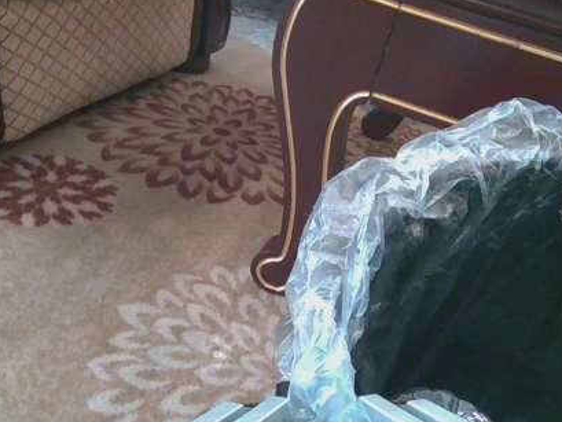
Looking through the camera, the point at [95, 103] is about 117 cm away.
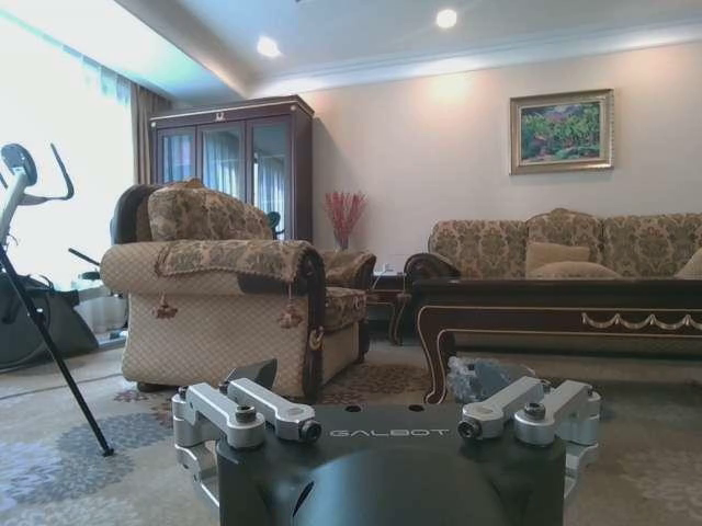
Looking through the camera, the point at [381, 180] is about 400 cm away.
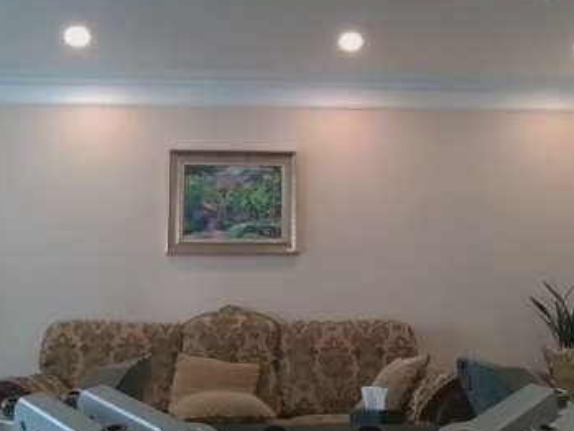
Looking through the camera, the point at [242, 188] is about 399 cm away.
